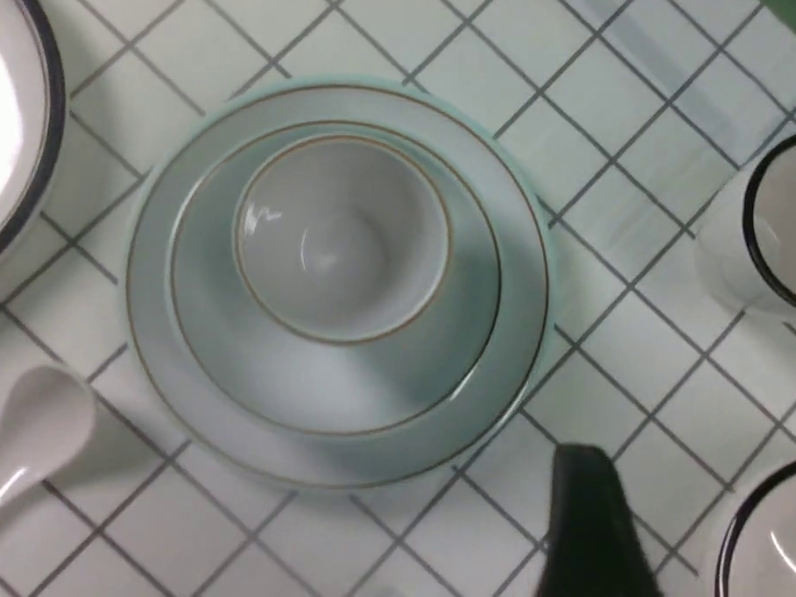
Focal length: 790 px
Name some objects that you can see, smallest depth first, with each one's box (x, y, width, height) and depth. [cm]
light blue plate: [172, 123, 328, 314], 31.7 cm
light blue plate: [123, 78, 428, 410], 33.6 cm

